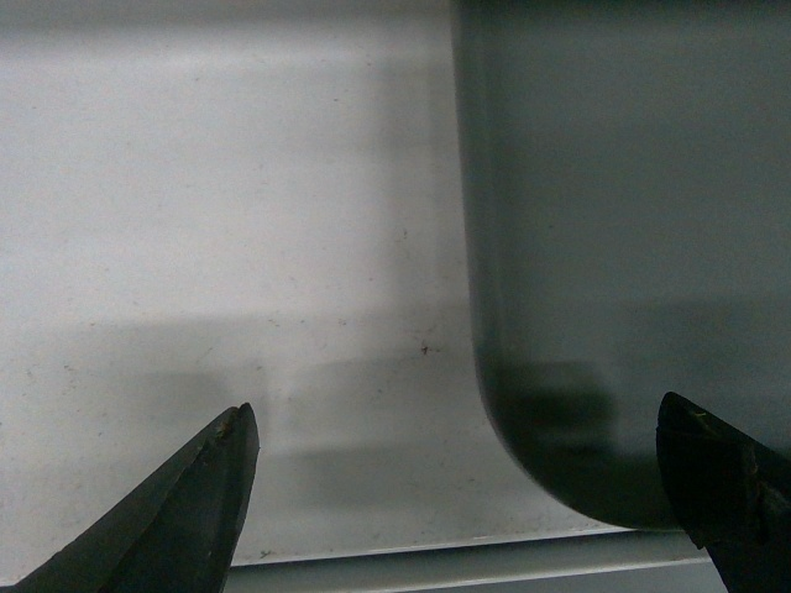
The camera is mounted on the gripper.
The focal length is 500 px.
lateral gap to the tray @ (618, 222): Right: 4 centimeters.
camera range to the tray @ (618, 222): 12 centimeters.
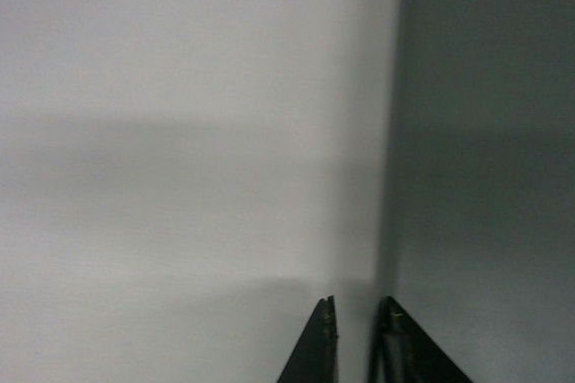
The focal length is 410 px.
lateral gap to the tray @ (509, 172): Right: 4 centimeters.
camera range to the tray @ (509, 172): 11 centimeters.
